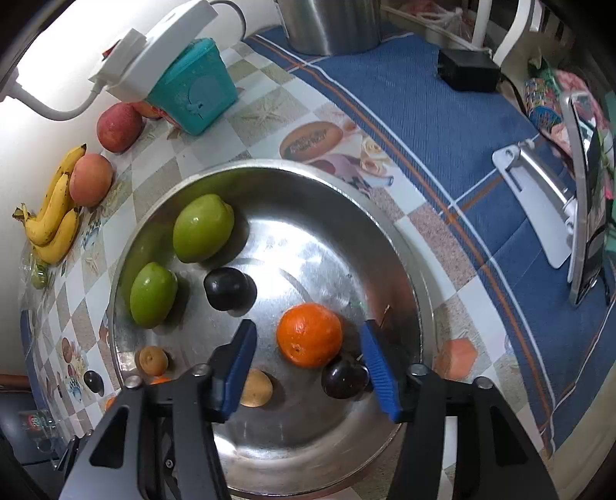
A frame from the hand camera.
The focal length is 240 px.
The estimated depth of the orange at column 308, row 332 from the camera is 4 inches.
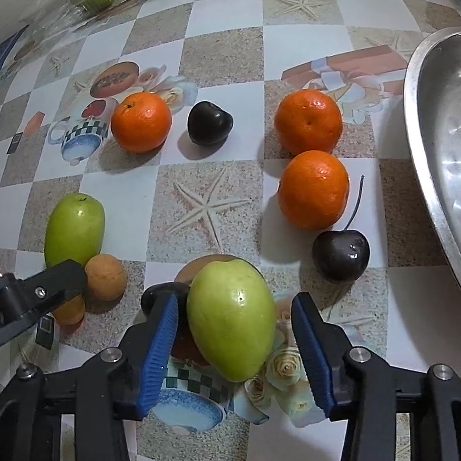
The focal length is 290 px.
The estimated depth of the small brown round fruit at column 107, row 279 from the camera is 6 inches.
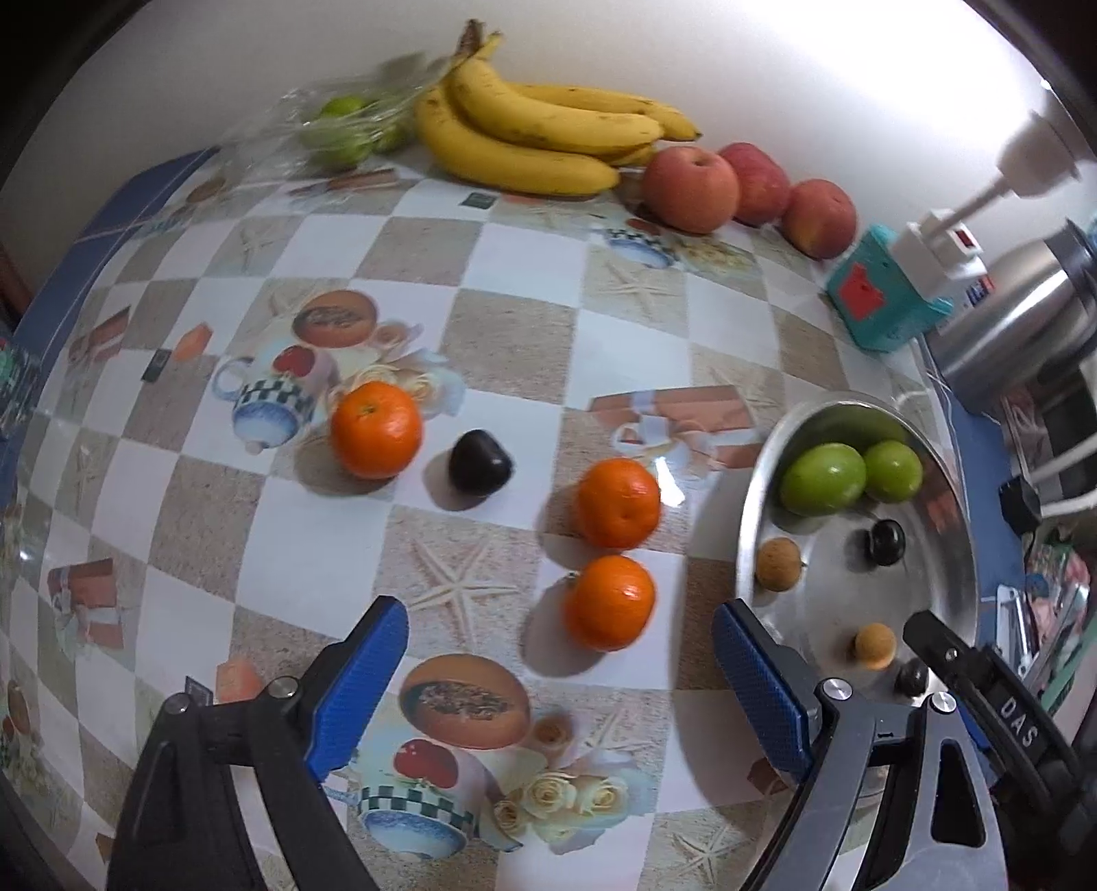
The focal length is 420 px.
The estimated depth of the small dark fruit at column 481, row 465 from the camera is 6 inches.
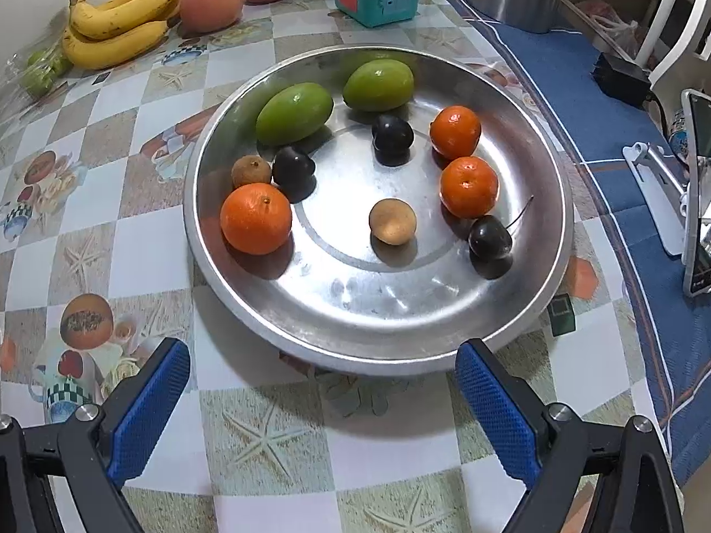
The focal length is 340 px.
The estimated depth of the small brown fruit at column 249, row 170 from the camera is 8 inches.
